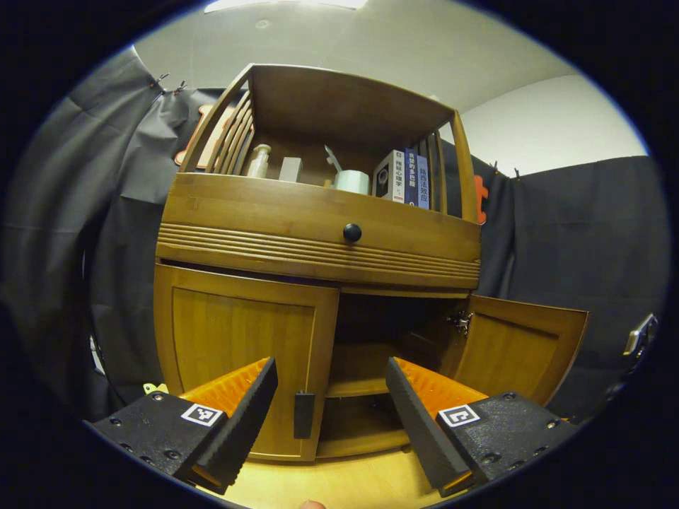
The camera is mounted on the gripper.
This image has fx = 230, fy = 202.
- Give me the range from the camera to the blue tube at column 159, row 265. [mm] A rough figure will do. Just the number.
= Not in the image.
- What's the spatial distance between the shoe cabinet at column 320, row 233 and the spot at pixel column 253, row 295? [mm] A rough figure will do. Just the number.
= 128
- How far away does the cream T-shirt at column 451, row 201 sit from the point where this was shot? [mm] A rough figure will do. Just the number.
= Can't see any cream T-shirt.
